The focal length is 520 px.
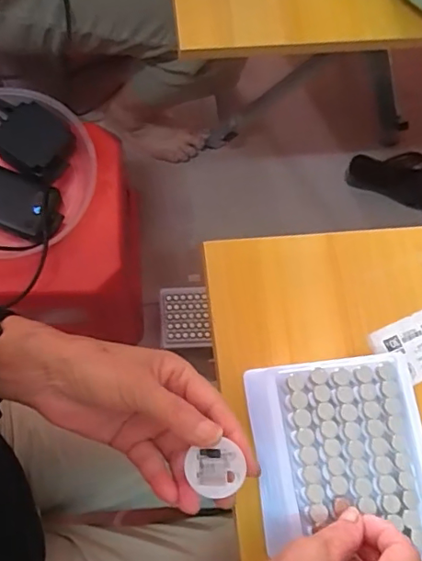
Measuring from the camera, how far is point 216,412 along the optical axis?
0.301 meters

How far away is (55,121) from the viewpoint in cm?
64.1

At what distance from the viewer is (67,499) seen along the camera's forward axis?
484 millimetres

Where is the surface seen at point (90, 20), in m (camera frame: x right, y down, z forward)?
(-0.148, -0.308, 0.612)

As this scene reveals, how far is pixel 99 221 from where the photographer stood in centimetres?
67.0

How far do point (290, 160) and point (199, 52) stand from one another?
1.832 feet

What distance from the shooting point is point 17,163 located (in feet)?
2.024

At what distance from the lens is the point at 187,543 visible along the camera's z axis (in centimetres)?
45.1

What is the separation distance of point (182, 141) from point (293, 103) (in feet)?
0.846

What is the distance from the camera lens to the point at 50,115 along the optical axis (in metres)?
0.638

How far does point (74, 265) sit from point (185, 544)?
356 millimetres

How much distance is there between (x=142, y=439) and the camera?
319mm

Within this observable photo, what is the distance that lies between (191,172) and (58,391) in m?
0.738

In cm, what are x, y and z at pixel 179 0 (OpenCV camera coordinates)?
(-4.3, -33.6, 63.4)

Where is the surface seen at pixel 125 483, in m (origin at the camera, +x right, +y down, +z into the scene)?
(-0.081, 0.186, 0.466)

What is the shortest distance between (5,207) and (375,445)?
48.7cm

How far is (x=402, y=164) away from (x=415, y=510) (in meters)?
0.854

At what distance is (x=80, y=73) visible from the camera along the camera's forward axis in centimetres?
102.1

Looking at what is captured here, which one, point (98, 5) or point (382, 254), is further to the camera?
point (98, 5)
